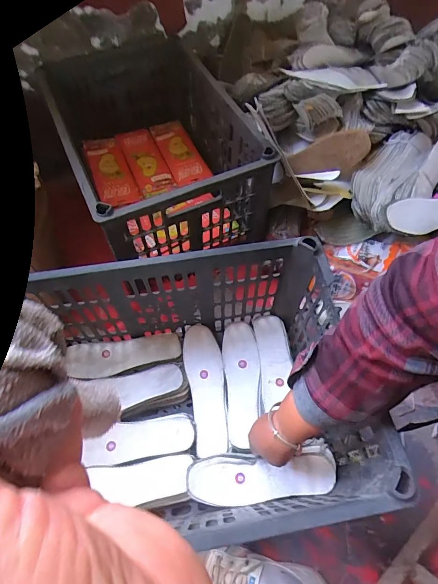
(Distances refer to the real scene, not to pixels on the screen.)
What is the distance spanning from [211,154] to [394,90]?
17.34 inches

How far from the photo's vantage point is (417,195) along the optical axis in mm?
669

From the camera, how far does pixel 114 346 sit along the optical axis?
65.7 centimetres

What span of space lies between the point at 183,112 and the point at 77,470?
100.2cm

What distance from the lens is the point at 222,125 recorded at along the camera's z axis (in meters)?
0.784

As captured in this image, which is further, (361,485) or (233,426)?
(233,426)

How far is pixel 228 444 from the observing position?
0.559 m

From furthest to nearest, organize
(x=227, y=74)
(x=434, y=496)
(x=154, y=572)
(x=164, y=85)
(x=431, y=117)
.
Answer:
(x=227, y=74) → (x=164, y=85) → (x=431, y=117) → (x=434, y=496) → (x=154, y=572)

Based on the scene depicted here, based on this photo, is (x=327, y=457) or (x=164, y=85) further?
(x=164, y=85)

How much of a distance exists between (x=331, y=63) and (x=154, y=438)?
0.859m

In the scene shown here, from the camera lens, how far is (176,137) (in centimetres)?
95.6

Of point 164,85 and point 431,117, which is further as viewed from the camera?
point 164,85

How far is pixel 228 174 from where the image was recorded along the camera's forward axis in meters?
0.585

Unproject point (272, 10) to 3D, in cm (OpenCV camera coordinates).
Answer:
(17.0, -89.2, 108.2)

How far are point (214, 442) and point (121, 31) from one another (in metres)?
0.992

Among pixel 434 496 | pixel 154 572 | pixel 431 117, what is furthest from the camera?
pixel 431 117

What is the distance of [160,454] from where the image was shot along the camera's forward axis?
564 mm

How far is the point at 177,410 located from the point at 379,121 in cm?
74.2

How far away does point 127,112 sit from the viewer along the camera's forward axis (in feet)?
3.133

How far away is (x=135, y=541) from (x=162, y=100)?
1041 millimetres

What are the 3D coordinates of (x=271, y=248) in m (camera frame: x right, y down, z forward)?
(0.078, -0.064, 0.505)

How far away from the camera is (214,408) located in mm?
612

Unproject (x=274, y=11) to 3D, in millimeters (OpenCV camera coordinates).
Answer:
(177, -895, 1087)
